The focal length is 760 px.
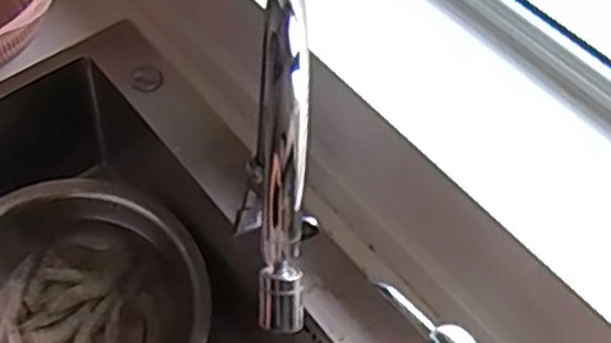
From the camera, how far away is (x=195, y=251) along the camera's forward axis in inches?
35.39

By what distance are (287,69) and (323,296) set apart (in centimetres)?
32.5

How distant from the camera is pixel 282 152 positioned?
44.0cm

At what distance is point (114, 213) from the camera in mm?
900

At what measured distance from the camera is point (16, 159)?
899 millimetres

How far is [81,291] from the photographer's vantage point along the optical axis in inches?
34.44

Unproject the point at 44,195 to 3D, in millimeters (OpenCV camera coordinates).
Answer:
(-317, 29, 882)

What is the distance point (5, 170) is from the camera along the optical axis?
900mm

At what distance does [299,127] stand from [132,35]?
0.52 m

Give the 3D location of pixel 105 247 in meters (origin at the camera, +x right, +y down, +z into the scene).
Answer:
(-0.250, 0.096, 0.920)

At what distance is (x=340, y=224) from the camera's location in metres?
0.77

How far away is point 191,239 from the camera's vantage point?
0.89 meters

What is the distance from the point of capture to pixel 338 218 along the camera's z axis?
30.57 inches

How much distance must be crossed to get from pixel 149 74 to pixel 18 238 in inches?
10.77

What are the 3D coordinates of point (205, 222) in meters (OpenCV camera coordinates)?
(-0.124, 0.062, 0.923)

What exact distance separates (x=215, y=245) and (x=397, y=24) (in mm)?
336
